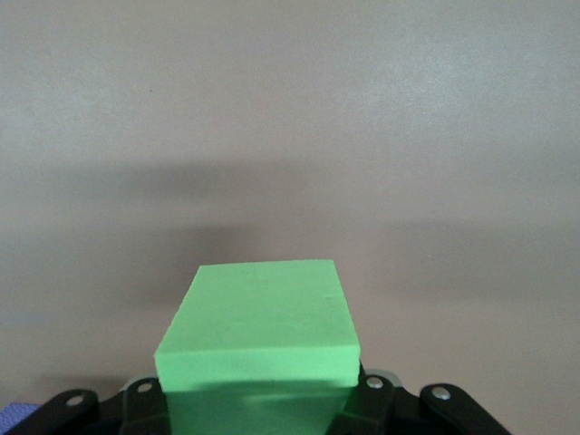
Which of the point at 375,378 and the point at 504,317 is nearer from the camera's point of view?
the point at 375,378

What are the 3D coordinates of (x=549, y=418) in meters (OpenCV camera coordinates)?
(0.257, 0.199, 0.347)

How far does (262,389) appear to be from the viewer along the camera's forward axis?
0.349 ft

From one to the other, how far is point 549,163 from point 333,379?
11.18 inches

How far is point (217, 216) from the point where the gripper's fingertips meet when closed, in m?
0.172

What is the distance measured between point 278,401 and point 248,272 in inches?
2.26

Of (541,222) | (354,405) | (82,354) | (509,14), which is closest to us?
(354,405)

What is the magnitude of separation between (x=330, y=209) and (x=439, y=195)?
94 mm

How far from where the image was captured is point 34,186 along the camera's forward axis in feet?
1.038

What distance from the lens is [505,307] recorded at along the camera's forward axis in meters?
0.321

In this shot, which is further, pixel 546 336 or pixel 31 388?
pixel 31 388

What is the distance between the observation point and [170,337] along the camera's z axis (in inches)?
4.36

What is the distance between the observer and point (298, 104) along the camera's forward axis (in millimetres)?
286

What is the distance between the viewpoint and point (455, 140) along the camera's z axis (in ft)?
0.937

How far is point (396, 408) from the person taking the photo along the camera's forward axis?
0.349ft

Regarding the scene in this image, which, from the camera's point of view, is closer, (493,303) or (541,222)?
(541,222)

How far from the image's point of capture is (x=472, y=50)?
0.268 meters

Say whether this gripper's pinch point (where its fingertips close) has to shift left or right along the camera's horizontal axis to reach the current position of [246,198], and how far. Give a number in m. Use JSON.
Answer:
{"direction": "left", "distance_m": 0.030}

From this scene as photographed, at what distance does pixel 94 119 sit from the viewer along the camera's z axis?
29.9 centimetres

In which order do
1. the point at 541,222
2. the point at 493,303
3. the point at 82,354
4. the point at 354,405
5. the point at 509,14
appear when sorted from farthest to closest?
the point at 82,354, the point at 493,303, the point at 541,222, the point at 509,14, the point at 354,405

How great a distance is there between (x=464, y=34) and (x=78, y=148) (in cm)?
33.2

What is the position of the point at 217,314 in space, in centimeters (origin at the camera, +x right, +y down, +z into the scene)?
(-2.6, 3.3, 12.2)

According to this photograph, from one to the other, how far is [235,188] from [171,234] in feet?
0.245

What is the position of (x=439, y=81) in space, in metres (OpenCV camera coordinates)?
(0.117, -0.109, 0.275)

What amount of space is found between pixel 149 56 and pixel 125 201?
0.126 meters

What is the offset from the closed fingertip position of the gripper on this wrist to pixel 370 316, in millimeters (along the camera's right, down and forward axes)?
(84, 33, 167)

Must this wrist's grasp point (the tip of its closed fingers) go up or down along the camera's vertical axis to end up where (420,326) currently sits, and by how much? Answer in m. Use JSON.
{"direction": "down", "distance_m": 0.042}
